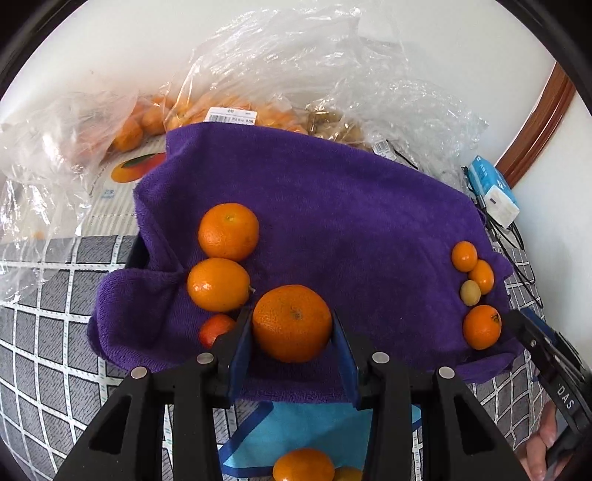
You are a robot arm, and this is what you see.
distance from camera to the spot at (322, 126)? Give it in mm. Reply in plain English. From the viewpoint of this photo, the spot at (322, 126) is 227 mm away.
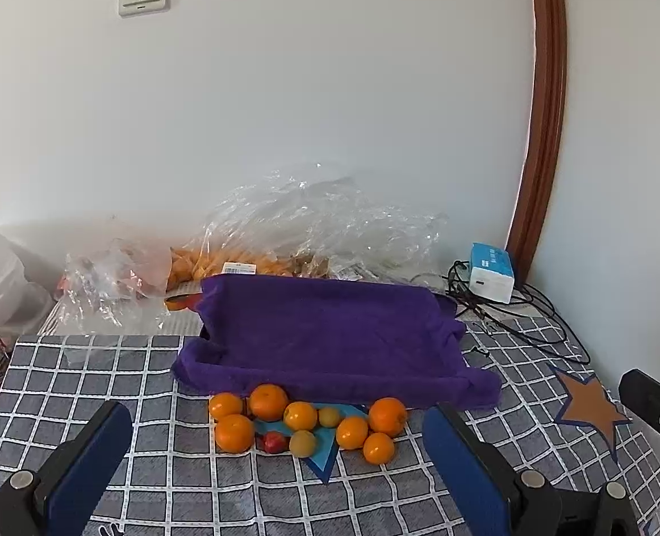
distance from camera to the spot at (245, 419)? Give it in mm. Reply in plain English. From the viewpoint of this photo, the spot at (245, 419) is 305 mm away.
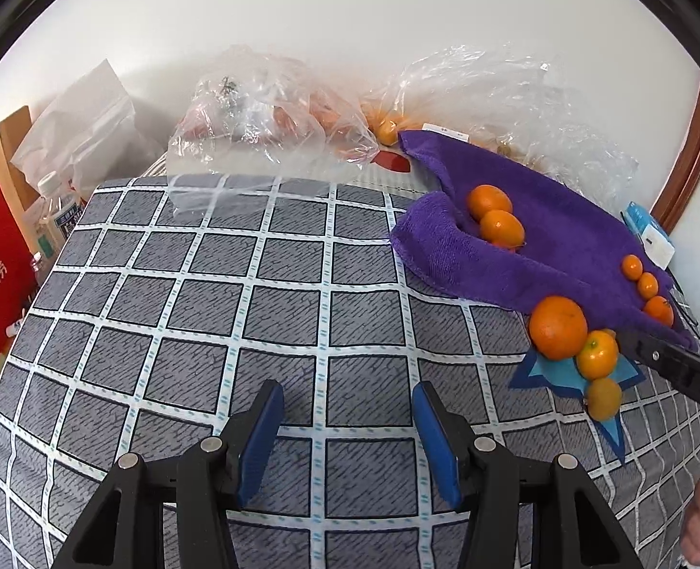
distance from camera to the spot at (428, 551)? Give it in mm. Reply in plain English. From the viewpoint of this photo, the spot at (428, 551) is 75 mm away.
